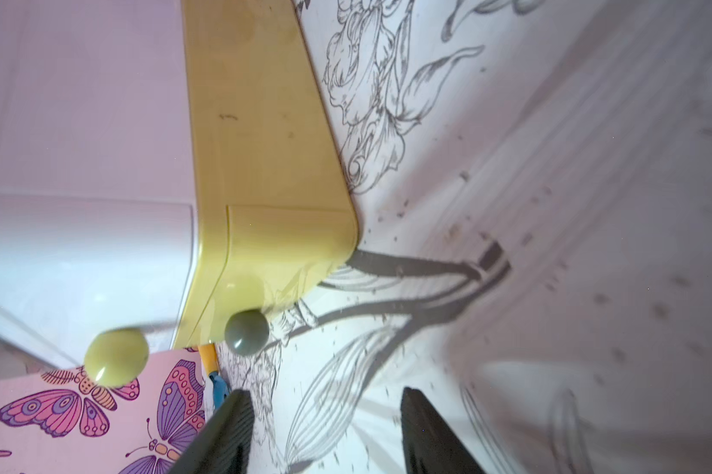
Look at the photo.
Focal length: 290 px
Sideways, where's the yellow knob at pixel (114, 355) compared to the fingertips? No need to be exact.
Answer: Left by 11 centimetres
Determine how far the end effector tips are from the grey knob at pixel (245, 332). No need to be exact.
Answer: 10 centimetres
If the end effector travels 7 centimetres straight along where it's pointed, does it stop short of the yellow knob at pixel (114, 355)? (Y/N)
Answer: N
